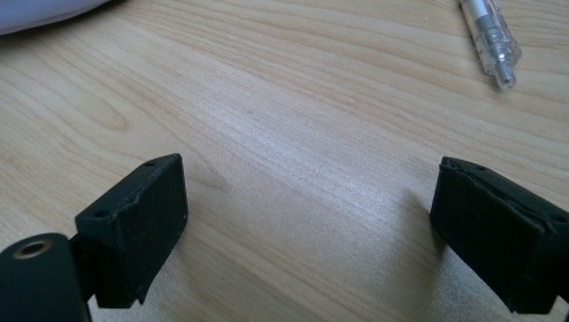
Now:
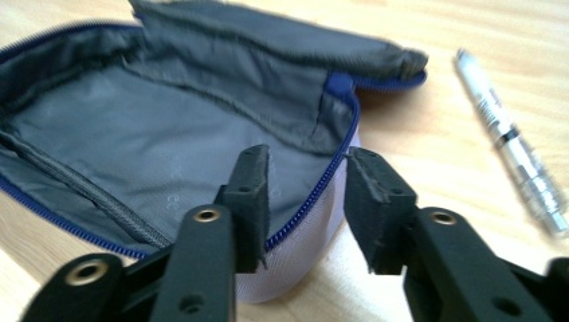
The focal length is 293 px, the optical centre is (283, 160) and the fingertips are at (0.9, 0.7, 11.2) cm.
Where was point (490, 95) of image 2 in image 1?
out of view
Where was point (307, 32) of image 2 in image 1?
out of view
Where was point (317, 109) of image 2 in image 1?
out of view
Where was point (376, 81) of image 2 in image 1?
out of view
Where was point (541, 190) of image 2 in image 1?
[495, 40]
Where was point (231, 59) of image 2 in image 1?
out of view
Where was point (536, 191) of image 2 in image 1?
[490, 42]
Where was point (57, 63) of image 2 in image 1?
out of view
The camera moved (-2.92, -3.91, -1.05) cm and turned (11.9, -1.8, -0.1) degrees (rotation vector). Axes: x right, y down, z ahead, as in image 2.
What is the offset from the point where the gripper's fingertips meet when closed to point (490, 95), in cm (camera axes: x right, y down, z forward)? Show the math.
In image 1: out of view, so can't triangulate
Estimated depth: about 18.2 cm
Right of the camera: about 13.0 cm
Down from the camera: about -4.1 cm
From the fingertips = (right, down, depth) - fingertips = (13.0, -4.1, 18.2) - (0.9, 0.7, 11.2) = (12.1, -4.8, 7.0) cm
Between the fingers? no
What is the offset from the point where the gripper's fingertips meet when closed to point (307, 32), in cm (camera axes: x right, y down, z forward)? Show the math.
In image 1: out of view, so can't triangulate
Estimated depth: about 19.4 cm
Right of the camera = (x - centre x) * depth / focal length = (307 - 283) * 19.4 / 293 = 1.6 cm
Down from the camera = (y - centre y) * depth / focal length = (32 - 160) * 19.4 / 293 = -8.5 cm
From the fingertips = (right, down, depth) - fingertips = (1.6, -8.5, 19.4) - (0.9, 0.7, 11.2) = (0.7, -9.2, 8.2) cm
Between the fingers? no
